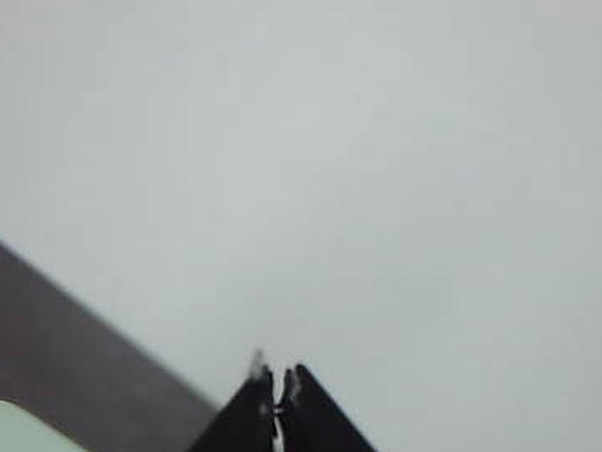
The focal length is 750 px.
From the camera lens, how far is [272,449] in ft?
0.347

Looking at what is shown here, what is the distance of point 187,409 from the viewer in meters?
0.826

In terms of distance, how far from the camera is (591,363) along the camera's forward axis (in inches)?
41.94

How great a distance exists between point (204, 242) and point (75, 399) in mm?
233

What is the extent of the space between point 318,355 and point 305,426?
83.6 cm

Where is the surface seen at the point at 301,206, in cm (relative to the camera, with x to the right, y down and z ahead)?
(0.1, -2.2, 82.9)

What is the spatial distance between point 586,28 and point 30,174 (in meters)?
0.613

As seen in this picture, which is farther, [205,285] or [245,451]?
[205,285]

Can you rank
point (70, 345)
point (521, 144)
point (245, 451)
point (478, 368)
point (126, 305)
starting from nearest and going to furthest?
point (245, 451) → point (70, 345) → point (126, 305) → point (521, 144) → point (478, 368)

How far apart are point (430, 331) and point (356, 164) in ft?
0.863

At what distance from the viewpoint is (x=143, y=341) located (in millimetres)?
846

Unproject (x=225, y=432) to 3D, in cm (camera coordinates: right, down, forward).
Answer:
(-1.0, 2.6, 9.7)

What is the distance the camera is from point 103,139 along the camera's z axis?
0.731m

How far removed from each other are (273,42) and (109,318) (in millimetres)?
347

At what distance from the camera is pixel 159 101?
733 millimetres

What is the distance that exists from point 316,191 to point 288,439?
28.40 inches

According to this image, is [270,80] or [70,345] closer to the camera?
[70,345]

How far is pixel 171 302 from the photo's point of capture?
0.834m

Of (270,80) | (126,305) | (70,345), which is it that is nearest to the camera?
(70,345)

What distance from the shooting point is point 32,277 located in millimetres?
744

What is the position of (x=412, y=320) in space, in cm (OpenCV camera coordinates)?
(13.9, 11.8, 94.3)

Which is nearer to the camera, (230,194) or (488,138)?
(230,194)

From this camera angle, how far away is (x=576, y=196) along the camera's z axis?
935 millimetres
